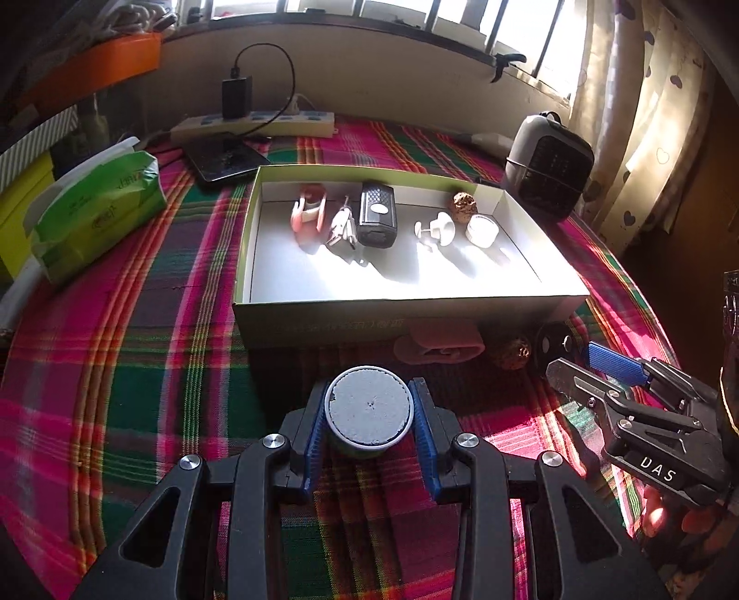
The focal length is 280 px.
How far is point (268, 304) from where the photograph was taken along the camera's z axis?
0.113 meters

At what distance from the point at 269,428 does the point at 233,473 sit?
5.2cm

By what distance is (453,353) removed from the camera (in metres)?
0.149

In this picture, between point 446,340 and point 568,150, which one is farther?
point 568,150

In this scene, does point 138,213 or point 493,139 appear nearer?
point 138,213

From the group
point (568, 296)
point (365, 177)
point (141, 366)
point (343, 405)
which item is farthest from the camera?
point (365, 177)

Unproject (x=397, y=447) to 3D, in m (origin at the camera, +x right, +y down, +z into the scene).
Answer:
(0.013, 0.063, 0.123)

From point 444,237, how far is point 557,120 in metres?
0.295

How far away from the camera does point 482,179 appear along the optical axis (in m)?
0.341

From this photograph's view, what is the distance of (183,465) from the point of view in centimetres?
6.0

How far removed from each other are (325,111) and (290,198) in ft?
1.198

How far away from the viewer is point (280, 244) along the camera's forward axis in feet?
0.619

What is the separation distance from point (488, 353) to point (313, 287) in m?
0.111

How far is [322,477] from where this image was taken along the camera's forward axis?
0.109m

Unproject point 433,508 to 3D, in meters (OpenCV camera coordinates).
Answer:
(0.030, 0.090, 0.106)

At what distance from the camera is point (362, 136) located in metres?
0.381

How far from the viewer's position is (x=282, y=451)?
0.074 meters

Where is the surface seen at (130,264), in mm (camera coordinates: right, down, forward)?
(-179, -37, 155)

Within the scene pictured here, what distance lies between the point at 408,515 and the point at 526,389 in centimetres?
10.6

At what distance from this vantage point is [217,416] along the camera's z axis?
0.377 ft

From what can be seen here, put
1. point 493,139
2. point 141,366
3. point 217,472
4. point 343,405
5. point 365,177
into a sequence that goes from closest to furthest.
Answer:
1. point 217,472
2. point 343,405
3. point 141,366
4. point 365,177
5. point 493,139

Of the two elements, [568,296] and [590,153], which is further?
[590,153]

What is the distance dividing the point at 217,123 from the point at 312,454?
0.441 m
